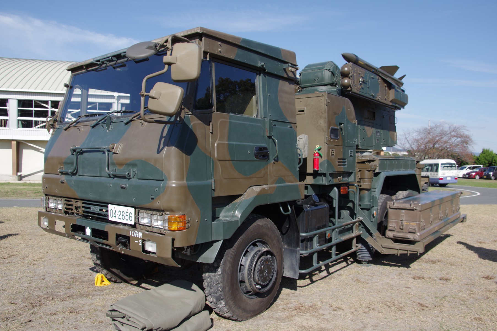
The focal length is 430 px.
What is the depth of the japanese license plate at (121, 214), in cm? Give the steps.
Opposite edges: (108, 212), (134, 216)
True span ≈ 24.9 cm
Apparent span = √((134 − 108)² + (216 − 212)²) = 26 px
Distance from the camera = focal length × true span ÷ apparent span = 430 × 24.9 ÷ 26 = 411.8 cm
